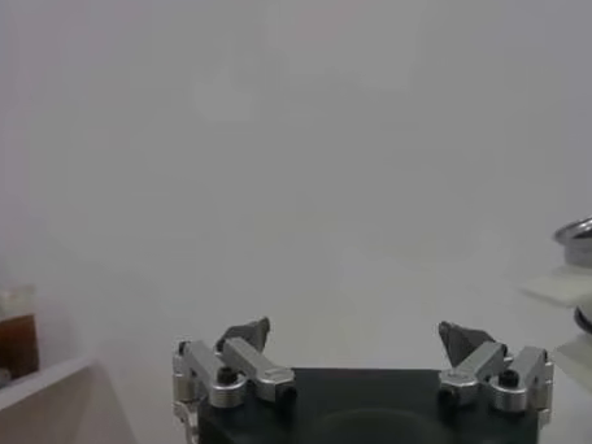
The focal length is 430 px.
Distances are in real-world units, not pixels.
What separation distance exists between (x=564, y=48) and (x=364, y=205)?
37.7 centimetres

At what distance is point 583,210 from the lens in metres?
0.594

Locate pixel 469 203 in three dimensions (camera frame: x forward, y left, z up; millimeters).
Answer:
(610, -257, 28)

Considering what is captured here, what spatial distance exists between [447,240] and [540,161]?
0.182m

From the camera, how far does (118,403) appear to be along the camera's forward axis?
2.224 ft

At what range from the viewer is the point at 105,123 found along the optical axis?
66.2 centimetres

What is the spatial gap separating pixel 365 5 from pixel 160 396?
65.9 cm

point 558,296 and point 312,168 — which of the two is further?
point 312,168

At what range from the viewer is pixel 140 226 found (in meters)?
0.662

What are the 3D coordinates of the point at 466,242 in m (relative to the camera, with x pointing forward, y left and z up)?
(0.613, -0.254, -0.030)

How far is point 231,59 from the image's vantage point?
638 millimetres

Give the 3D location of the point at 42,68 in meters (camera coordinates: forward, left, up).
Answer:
(0.669, 0.373, 0.228)

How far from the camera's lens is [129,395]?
0.675 metres

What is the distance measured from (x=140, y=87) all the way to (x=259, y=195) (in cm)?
23.6

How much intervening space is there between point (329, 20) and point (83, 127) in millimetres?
396

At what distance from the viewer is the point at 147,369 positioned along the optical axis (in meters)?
0.671

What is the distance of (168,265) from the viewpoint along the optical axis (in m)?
0.660

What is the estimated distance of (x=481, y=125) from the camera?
1.984ft

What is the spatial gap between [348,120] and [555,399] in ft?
1.509

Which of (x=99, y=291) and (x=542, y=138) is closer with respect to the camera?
(x=542, y=138)
